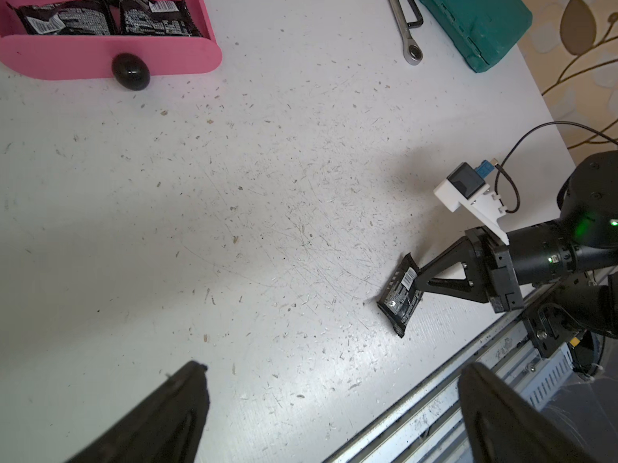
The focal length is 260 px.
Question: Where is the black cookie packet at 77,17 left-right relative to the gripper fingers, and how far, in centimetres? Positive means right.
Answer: -23.6

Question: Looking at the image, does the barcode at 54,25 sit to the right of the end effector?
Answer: no

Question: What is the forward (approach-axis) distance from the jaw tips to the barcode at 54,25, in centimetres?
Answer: 22.5

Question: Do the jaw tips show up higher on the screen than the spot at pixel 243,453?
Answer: yes

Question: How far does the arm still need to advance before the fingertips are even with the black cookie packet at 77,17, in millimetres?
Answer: 234

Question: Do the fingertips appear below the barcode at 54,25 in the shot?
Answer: yes

